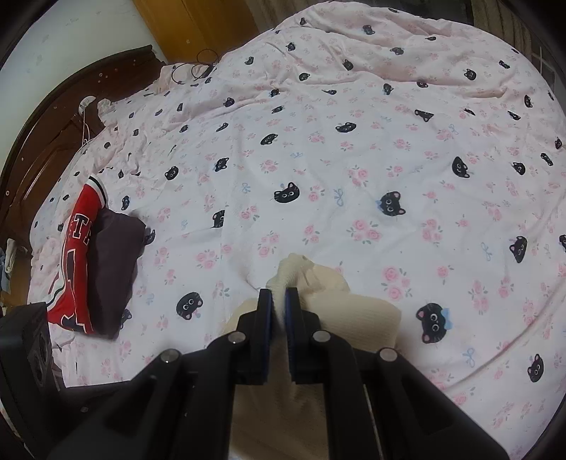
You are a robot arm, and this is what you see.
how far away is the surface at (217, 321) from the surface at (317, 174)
Going straight from the surface at (317, 174) to the surface at (217, 321) covers 199mm.
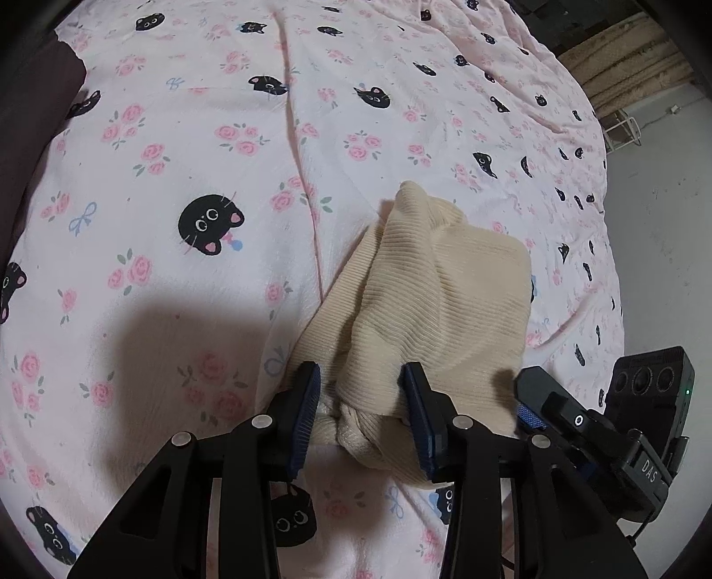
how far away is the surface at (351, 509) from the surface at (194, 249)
Going straight from the surface at (194, 249) to the surface at (351, 509) covers 136mm.
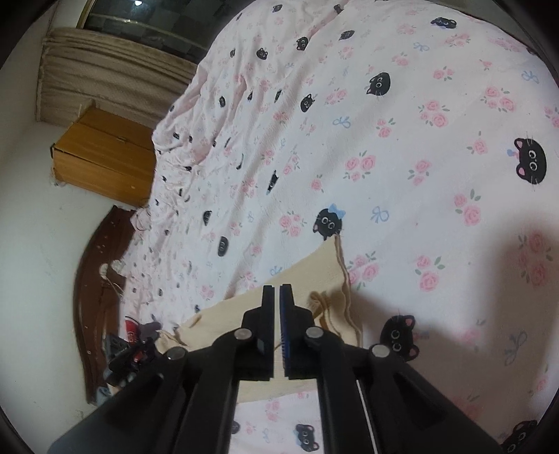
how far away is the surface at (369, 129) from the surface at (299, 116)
Going straight from the surface at (299, 116) to the surface at (369, 129) covers 136mm.
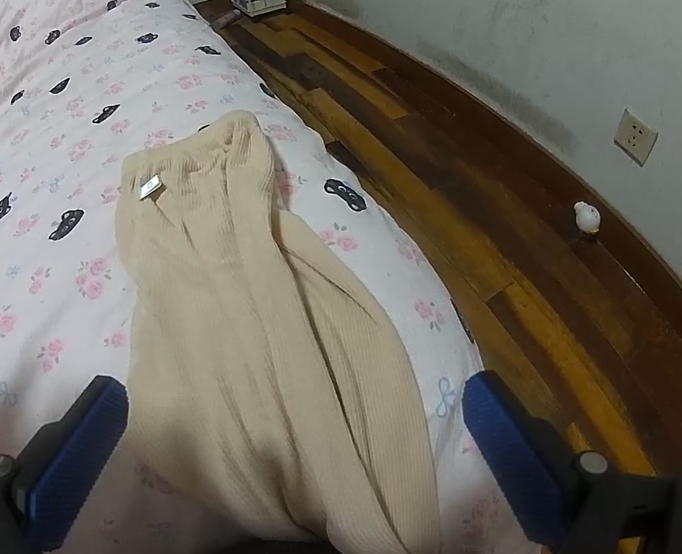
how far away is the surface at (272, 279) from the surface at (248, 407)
Going straight from the surface at (248, 407) to the surface at (272, 279) covers 68mm.
